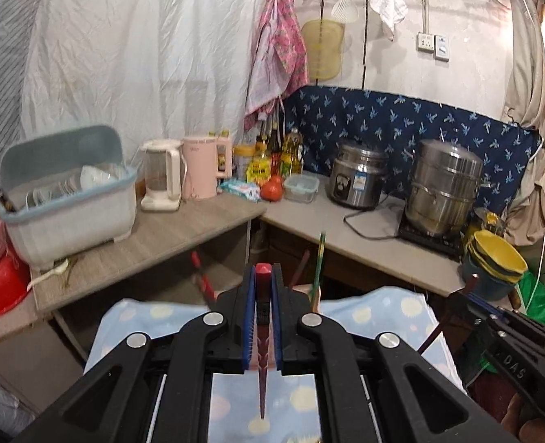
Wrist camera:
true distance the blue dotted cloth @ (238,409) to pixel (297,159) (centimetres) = 111.6
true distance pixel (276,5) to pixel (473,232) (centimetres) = 147.6
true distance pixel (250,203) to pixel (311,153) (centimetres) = 68.7
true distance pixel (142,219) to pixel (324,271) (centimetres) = 69.7
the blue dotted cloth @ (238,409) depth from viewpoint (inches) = 13.2
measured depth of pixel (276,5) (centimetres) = 101.5
